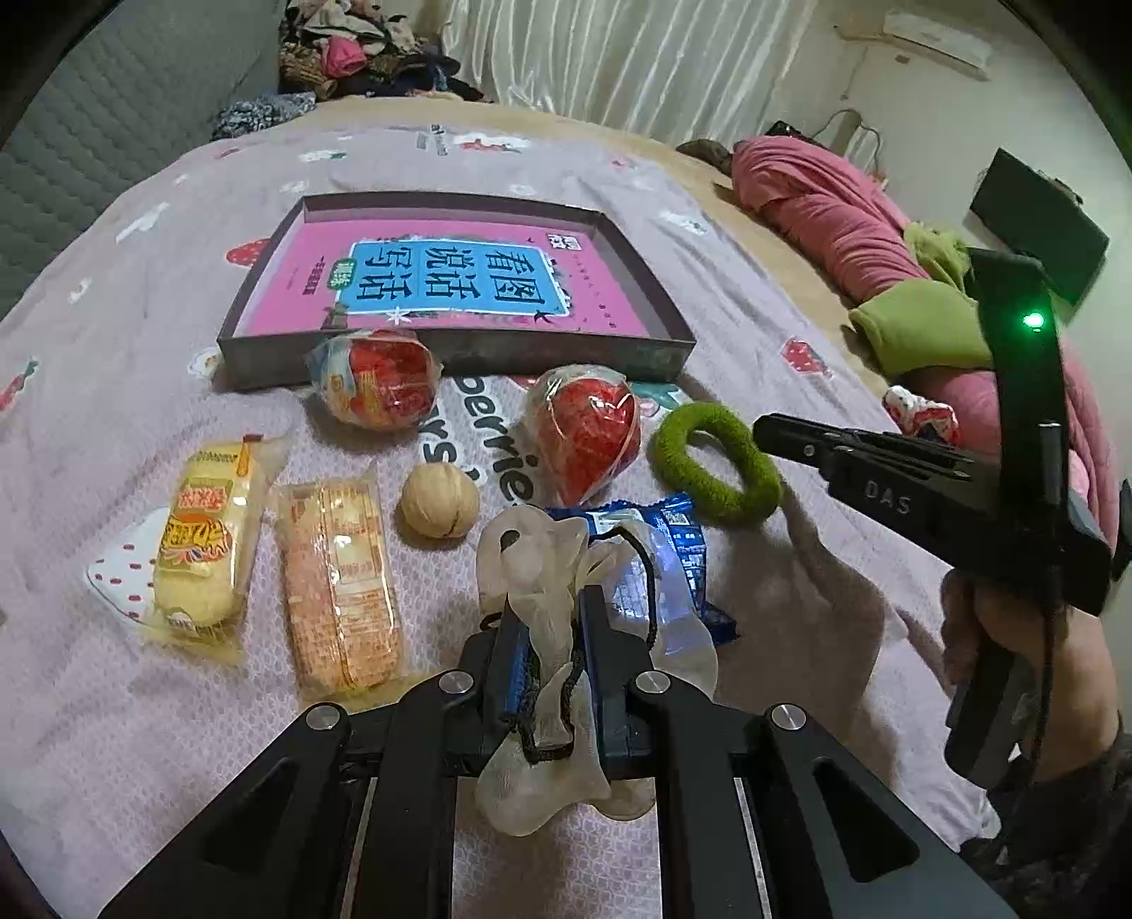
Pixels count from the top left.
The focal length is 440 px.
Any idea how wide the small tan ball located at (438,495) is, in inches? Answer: 1.3 in
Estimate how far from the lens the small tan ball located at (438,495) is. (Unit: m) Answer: 0.168 m
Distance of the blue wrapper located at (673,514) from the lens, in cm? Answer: 18.8 cm
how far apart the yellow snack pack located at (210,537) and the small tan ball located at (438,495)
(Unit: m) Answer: 0.094 m
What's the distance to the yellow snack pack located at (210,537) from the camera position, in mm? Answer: 123 mm
